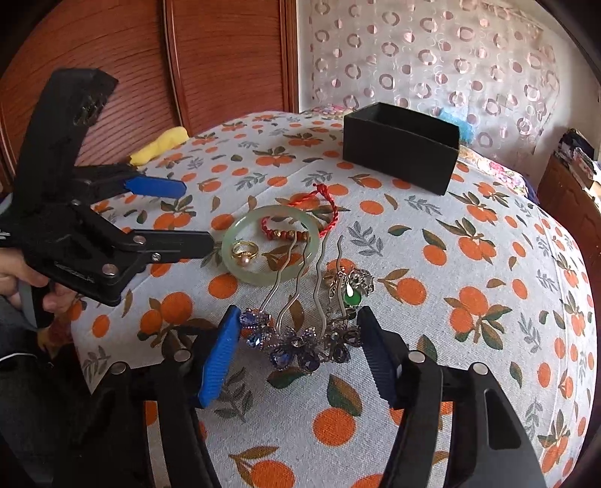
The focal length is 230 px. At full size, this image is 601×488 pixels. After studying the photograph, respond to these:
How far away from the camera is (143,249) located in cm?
9.8

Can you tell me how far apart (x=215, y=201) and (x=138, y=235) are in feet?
0.404

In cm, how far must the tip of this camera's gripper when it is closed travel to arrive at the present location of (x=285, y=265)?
4.2

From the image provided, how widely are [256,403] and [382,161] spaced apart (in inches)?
9.75

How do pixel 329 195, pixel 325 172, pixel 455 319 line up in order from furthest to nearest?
pixel 325 172 > pixel 329 195 > pixel 455 319

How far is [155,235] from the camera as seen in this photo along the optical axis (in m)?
0.107

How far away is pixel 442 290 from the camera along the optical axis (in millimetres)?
138

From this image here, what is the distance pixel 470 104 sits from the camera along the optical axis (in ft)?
3.943

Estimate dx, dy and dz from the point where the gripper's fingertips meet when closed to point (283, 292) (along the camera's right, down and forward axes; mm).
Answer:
(-11, -12, 16)

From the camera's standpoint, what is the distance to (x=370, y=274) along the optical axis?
15.0 centimetres

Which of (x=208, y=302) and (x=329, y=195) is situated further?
(x=329, y=195)

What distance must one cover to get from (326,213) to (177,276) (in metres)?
0.131

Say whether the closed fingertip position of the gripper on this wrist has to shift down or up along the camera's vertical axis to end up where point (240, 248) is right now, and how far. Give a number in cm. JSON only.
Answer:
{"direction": "up", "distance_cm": 4.0}

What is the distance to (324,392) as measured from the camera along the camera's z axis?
10.3cm

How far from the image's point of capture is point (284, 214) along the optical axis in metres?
0.189

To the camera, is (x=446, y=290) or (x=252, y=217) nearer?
(x=446, y=290)

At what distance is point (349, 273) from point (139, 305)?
0.503 feet

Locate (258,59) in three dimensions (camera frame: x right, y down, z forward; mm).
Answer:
(-207, -989, 855)

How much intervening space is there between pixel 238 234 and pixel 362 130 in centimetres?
16.8

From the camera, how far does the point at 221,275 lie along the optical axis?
155 mm

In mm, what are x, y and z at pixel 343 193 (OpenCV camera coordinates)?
(42, -57, 213)

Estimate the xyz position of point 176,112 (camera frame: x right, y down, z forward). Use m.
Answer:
(-0.496, -0.570, 0.708)

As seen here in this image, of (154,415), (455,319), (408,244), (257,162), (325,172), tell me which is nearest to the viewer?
(154,415)

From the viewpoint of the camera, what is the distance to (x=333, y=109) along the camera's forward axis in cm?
124.6

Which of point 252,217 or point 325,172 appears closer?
point 252,217

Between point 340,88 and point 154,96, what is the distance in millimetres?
1772

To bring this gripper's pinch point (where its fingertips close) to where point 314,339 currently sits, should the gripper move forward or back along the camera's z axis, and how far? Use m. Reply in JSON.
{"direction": "back", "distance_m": 0.023}
